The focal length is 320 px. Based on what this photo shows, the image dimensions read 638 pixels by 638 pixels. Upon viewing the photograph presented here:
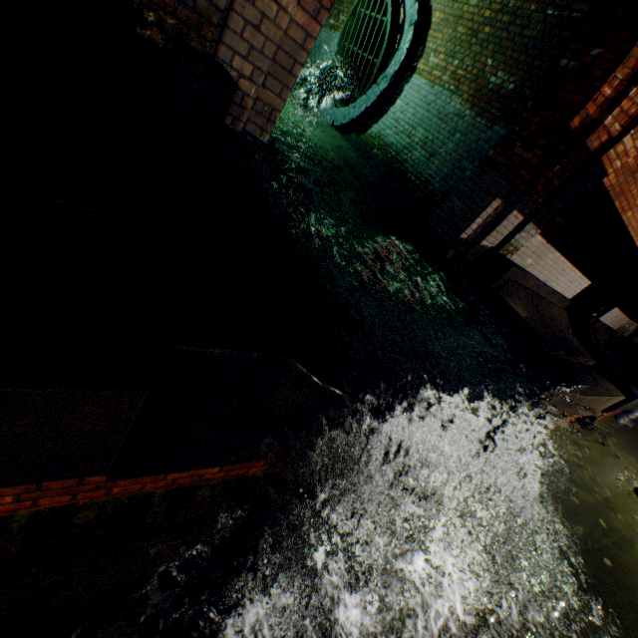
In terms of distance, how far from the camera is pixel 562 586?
9.23m

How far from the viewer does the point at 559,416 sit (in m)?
5.45

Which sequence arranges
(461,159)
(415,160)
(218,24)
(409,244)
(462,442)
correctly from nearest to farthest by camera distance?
(218,24) < (462,442) < (409,244) < (461,159) < (415,160)

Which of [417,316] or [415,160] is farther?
[415,160]

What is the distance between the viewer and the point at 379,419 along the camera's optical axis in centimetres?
213

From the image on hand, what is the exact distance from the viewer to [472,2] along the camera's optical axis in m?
5.75

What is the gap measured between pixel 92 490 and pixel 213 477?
693mm

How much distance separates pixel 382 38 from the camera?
23.7 feet

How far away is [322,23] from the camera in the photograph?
7.86 feet

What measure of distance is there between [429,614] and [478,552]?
105 inches

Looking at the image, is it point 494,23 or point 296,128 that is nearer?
point 494,23

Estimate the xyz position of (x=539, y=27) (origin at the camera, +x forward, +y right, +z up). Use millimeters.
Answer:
(4789, 3315, 4378)

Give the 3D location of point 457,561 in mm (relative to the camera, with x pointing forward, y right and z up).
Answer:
(7719, 3341, -5873)

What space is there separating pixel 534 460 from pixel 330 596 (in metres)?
10.2

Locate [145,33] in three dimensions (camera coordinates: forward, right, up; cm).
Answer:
(196, -107, 175)

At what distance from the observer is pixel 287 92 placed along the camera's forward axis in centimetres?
265

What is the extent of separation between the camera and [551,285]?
22.7ft

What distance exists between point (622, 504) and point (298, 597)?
7.08 metres

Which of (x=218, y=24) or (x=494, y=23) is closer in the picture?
(x=218, y=24)

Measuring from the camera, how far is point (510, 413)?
3.58 m

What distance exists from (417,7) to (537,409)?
26.3 feet

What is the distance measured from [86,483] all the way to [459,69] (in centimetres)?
801

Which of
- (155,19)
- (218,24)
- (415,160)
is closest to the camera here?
(155,19)
